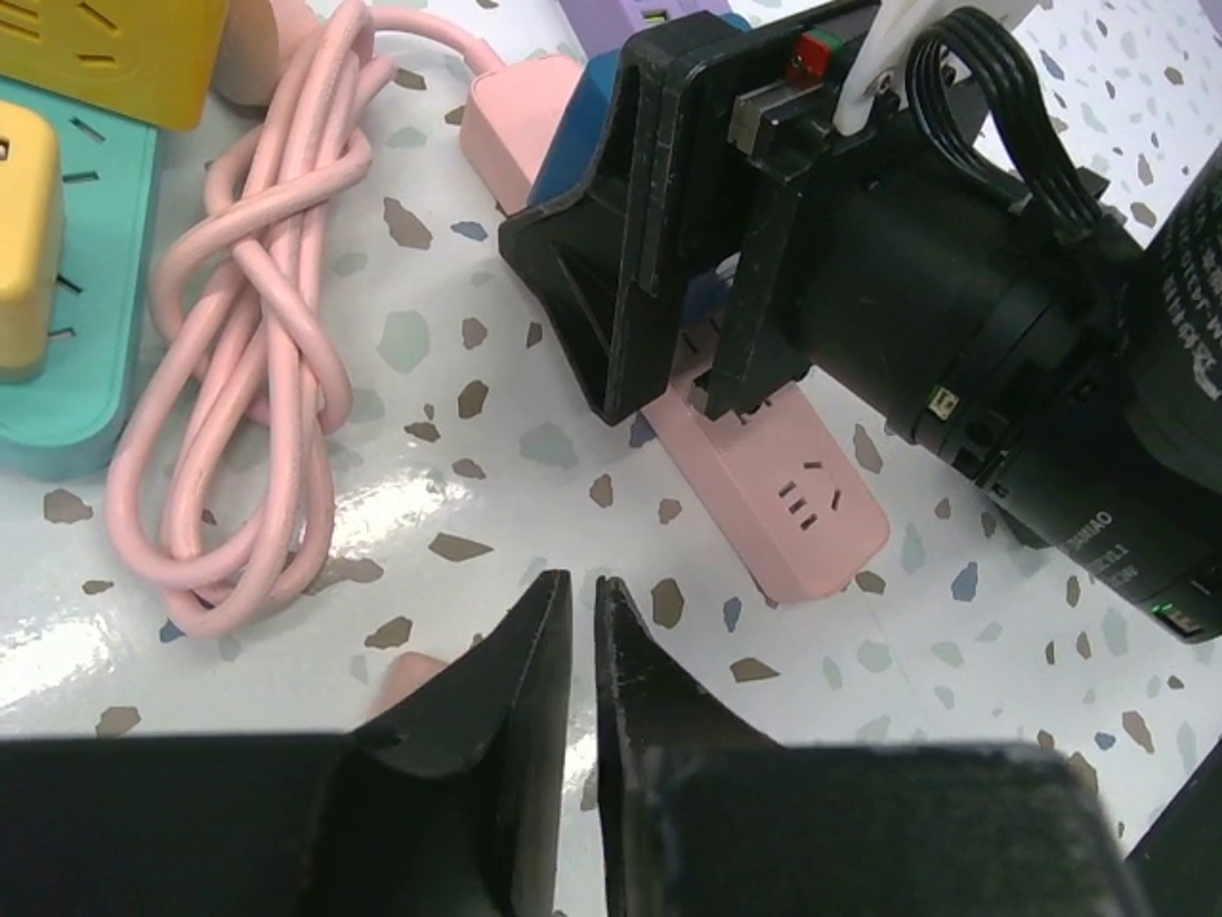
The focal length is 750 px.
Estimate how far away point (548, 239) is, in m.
0.21
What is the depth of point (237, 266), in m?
0.19
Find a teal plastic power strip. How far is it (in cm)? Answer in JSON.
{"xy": [62, 419], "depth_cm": 16.5}
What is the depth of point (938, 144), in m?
0.15
